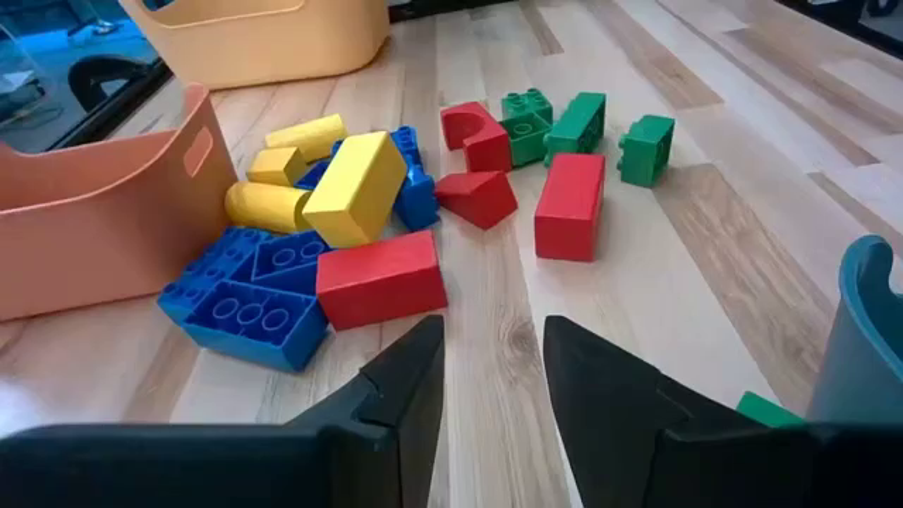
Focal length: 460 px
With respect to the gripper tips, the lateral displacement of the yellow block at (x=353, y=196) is 6.1 cm to the left.
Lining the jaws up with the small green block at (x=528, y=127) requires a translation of 4.1 cm to the right and 3.2 cm up.
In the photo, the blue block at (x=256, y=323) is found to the left of the gripper.
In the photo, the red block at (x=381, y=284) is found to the left of the gripper.
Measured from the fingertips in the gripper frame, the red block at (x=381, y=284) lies 4.6 cm to the left, 3.2 cm down and 10.6 cm forward.
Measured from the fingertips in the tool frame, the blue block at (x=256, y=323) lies 10.7 cm to the left, 5.0 cm down and 10.0 cm forward.
